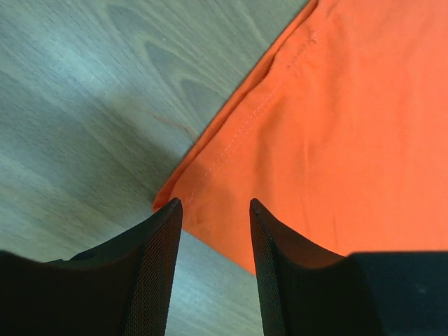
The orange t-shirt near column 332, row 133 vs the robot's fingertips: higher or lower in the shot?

Higher

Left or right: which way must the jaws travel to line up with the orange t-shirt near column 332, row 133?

Right

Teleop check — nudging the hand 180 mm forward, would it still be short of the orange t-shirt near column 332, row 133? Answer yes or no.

No

